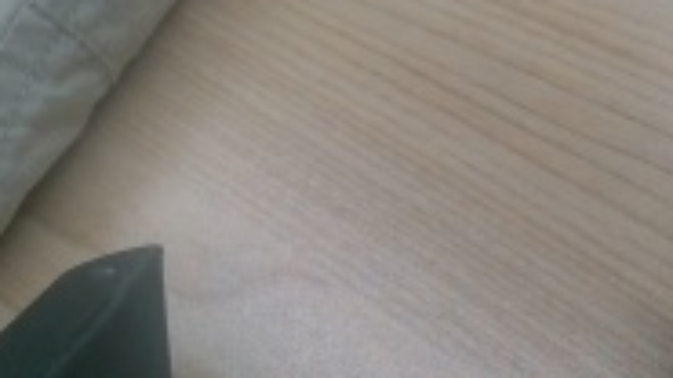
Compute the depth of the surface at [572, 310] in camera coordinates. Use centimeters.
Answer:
10.8
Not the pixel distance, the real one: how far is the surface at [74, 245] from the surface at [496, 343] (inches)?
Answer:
2.5
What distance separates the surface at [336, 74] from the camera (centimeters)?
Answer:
13.6
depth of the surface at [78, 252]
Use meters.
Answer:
0.119
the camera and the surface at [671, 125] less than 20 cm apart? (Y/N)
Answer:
Y
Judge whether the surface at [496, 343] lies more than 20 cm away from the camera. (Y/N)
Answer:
N
